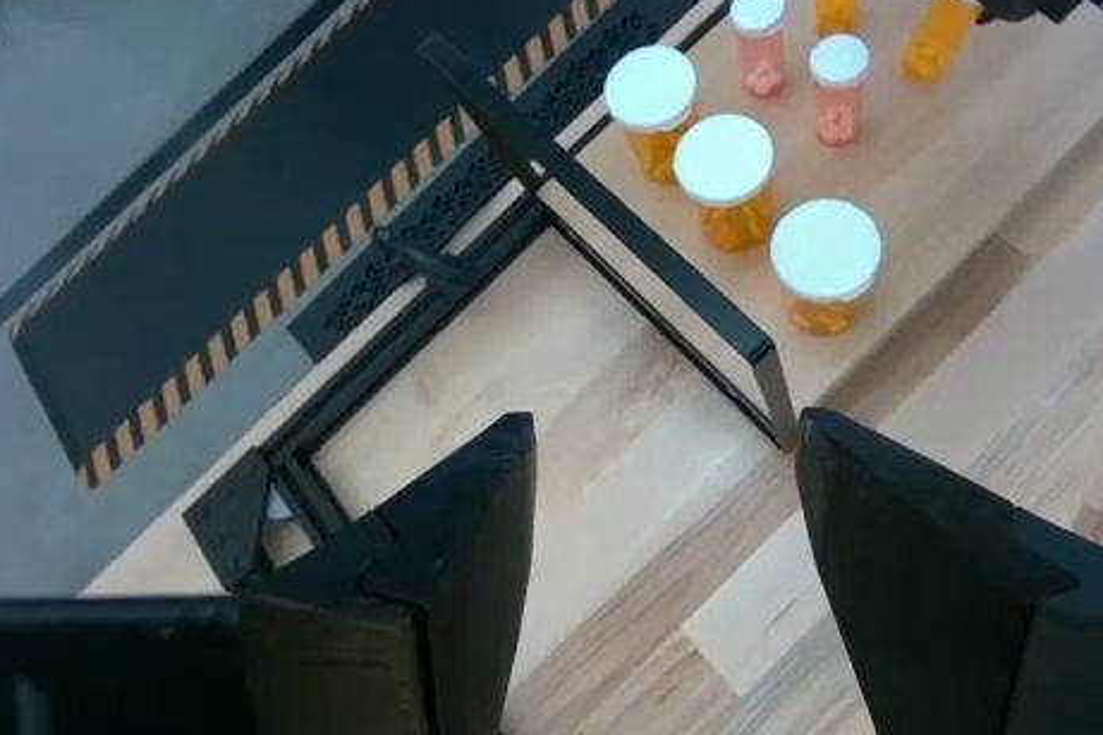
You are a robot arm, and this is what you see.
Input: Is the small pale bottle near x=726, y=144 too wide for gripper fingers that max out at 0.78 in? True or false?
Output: true
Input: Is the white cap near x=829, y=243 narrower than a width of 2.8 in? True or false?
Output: true
